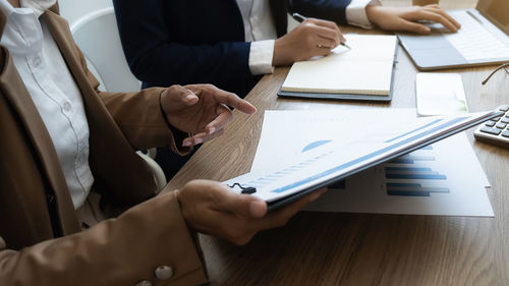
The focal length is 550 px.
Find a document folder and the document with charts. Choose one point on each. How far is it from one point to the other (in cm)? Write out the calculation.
Document folder: pixel (350, 158), depth ≈ 53.4 cm
Document with charts: pixel (337, 148), depth ≈ 58.5 cm
Offset in the image plane ≈ 1.1 cm
Depth offset = 58.5 − 53.4 = 5.1 cm
Total distance = √(offset in the image plane² + depth offset²) = √(1.1² + 5.1²) = 5.2 cm
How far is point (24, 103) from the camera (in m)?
0.634
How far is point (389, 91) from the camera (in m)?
0.761
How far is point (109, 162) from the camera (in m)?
0.786
